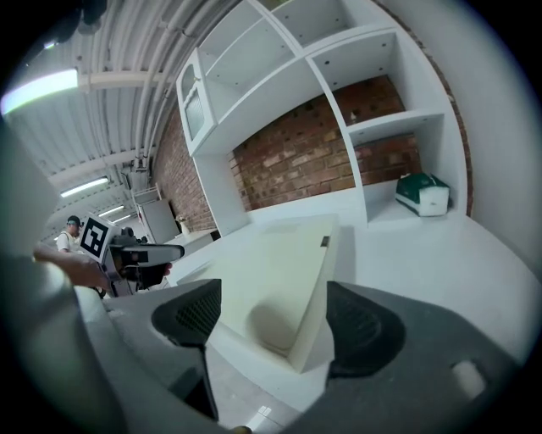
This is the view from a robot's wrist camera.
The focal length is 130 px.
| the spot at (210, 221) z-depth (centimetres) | 142.7 |
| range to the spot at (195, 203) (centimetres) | 150.5 |
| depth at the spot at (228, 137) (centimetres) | 59.7 |
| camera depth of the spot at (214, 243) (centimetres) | 65.3 |
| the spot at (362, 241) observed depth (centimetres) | 25.3 |
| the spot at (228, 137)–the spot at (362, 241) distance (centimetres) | 73.2 |
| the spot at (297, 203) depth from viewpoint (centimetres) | 63.9 |
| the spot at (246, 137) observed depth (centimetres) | 66.7 |
